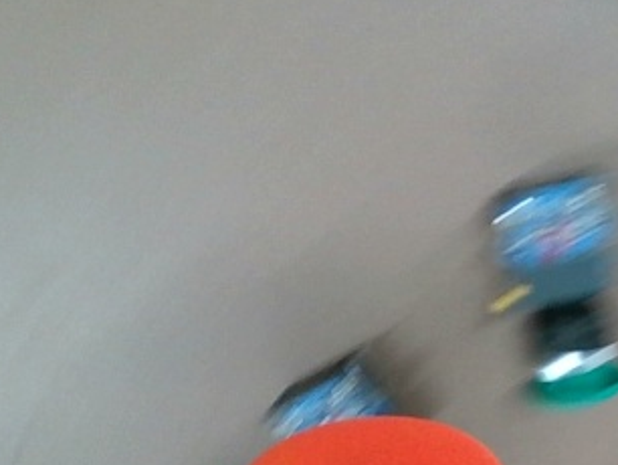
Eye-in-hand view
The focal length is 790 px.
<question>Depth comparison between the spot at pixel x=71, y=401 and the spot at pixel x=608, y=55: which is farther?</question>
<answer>the spot at pixel x=71, y=401</answer>
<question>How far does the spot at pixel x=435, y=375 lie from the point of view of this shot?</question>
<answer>29.8 centimeters</answer>
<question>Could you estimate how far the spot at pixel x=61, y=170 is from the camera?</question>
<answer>30.7 centimeters</answer>
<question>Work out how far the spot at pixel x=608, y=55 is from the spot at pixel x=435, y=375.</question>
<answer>13.2 centimeters</answer>
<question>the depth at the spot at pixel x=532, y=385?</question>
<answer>29.2 centimeters</answer>
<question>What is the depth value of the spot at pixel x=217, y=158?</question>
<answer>29.6 centimeters</answer>
